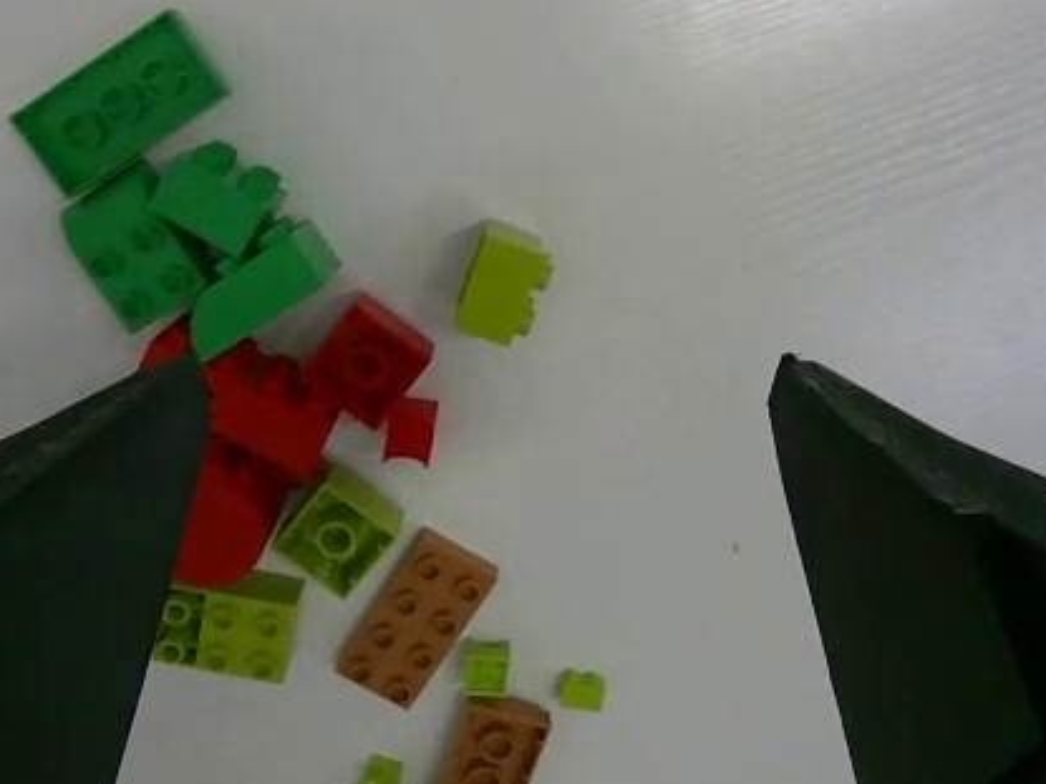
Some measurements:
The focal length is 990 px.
| the orange-brown brick at (399, 646) width (real) (inches) | 1.3 |
| depth at the orange-brown brick at (399, 646) (inches) | 14.0 |
